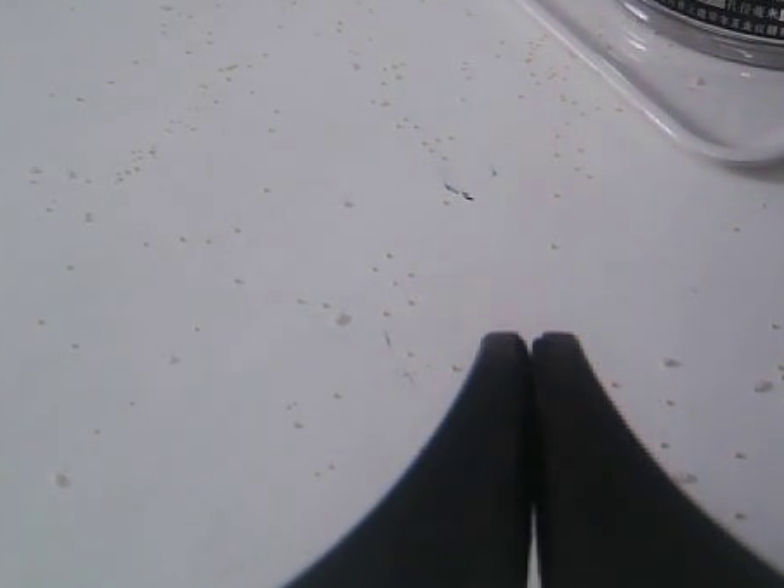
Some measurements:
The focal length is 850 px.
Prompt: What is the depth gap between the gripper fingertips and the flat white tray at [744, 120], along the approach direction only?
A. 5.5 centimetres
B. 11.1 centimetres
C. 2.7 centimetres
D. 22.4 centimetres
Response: D

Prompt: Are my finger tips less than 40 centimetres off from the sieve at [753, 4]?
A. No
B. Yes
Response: B

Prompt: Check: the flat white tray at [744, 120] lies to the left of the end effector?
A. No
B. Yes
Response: A

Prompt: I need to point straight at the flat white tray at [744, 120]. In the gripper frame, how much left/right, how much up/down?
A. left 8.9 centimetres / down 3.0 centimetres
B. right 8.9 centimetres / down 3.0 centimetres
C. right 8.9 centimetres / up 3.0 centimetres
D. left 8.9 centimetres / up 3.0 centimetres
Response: B

